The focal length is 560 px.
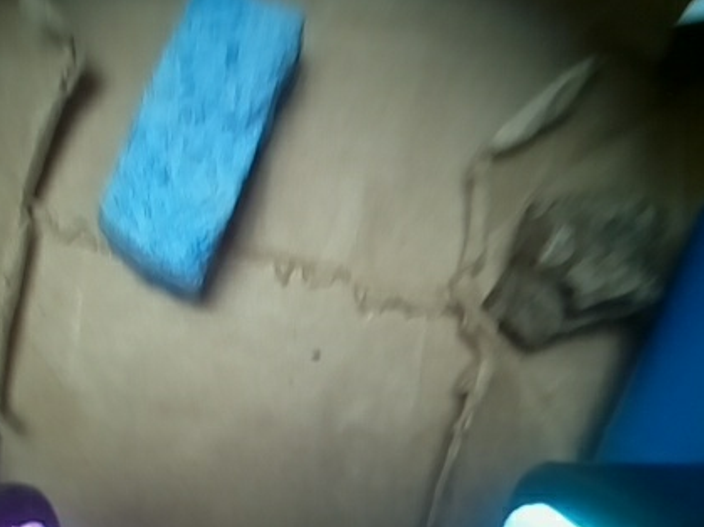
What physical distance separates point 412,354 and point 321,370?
21 mm

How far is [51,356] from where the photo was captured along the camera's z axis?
117 mm

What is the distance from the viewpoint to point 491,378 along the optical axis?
0.131 meters

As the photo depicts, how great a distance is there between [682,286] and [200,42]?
0.359 feet

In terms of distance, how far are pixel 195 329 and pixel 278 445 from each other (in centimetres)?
3.3

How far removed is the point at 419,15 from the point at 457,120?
1.10 inches

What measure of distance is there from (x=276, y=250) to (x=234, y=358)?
2.7 cm

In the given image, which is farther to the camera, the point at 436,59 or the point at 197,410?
the point at 436,59

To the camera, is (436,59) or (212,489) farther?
(436,59)

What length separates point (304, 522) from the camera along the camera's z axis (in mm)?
120

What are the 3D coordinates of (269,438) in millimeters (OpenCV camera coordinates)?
(-18, 40, 122)

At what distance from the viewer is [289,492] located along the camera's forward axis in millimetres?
121

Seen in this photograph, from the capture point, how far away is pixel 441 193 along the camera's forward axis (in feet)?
0.448

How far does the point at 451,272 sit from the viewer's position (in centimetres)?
13.4

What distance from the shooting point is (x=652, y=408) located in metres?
0.111

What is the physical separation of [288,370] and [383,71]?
2.95 inches

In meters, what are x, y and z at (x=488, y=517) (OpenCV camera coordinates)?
(0.032, 0.058, 0.126)

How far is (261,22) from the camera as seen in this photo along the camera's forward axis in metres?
0.122

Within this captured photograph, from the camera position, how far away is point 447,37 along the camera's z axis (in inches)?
5.65

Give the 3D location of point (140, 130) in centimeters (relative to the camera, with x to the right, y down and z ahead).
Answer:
(-4.2, -2.7, 10.9)
